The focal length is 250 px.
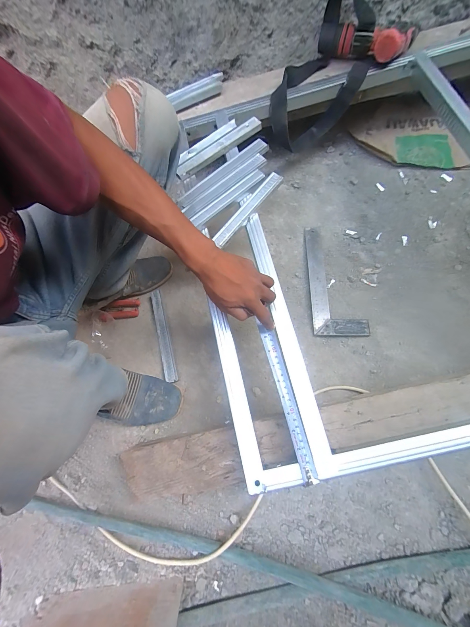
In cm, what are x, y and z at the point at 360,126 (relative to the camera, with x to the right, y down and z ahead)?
(38.3, -57.2, 78.6)

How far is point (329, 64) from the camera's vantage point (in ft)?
2.172

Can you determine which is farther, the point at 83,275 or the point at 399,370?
the point at 399,370

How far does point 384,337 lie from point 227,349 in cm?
38.6

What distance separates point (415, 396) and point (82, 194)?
1.796ft

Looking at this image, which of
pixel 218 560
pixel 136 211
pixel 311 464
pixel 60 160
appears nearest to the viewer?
pixel 60 160

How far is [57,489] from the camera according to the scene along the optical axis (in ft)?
1.580

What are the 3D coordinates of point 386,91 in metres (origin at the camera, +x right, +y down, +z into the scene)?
(0.398, -0.584, 0.678)

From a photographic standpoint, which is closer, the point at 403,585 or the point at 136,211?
the point at 136,211

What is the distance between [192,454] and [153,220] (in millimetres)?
375

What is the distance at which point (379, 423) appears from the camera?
402mm

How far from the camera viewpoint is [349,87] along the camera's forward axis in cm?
61.5

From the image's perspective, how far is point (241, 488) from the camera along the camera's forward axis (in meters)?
0.455

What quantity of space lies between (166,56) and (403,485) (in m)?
1.117

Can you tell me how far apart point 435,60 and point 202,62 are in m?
0.596

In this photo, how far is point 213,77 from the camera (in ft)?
2.190

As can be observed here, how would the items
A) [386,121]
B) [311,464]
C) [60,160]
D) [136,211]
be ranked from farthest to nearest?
[386,121] → [311,464] → [136,211] → [60,160]

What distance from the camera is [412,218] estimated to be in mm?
711

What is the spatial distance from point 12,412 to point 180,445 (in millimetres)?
329

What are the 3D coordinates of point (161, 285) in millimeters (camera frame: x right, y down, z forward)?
(-188, -70, 637)

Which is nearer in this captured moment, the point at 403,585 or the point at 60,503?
the point at 403,585

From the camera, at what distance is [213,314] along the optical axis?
0.453 m

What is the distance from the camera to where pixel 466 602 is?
37.2 centimetres
